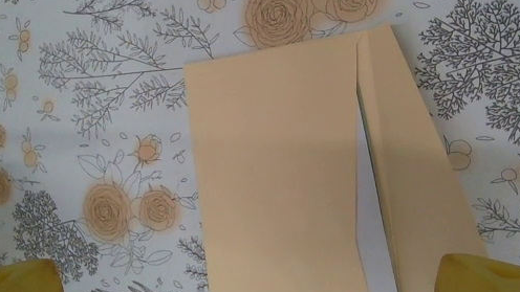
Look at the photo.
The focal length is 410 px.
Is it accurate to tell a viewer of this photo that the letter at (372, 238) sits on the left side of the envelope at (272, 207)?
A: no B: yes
A
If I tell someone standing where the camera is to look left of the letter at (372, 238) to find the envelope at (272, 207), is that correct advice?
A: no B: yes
B
